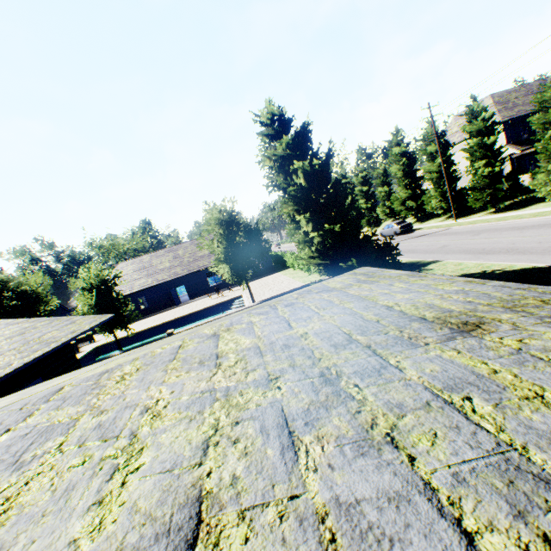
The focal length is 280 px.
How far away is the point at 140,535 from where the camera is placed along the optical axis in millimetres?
838

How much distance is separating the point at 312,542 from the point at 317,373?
99cm

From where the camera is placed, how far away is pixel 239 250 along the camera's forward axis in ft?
57.7

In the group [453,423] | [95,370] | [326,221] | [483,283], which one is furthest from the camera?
[326,221]

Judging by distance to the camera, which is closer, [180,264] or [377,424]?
[377,424]

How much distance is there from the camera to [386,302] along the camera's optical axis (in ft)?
10.7

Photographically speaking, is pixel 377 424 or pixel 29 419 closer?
pixel 377 424

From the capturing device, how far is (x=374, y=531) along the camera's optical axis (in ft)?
2.52

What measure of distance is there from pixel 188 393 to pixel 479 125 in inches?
1293

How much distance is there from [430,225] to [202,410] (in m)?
36.4

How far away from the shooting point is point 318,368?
1800 mm

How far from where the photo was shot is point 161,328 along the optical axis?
1050 inches

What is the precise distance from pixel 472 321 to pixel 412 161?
39654 millimetres

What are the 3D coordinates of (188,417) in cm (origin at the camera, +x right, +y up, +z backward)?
(-45, -73, -143)

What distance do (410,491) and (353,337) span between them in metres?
1.44

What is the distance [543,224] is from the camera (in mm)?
17047

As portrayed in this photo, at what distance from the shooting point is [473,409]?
122 centimetres

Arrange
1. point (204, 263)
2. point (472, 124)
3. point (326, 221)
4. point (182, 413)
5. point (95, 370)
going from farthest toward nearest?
point (204, 263) > point (472, 124) > point (326, 221) > point (95, 370) > point (182, 413)

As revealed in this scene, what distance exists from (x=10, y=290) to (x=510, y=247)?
29.1m

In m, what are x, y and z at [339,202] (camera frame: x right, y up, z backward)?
(2.88, 3.26, -12.35)

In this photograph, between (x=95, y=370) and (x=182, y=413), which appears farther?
(x=95, y=370)

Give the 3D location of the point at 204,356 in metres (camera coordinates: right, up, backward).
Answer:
(-0.58, -0.67, -2.26)

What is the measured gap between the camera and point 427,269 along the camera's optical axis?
15383 millimetres
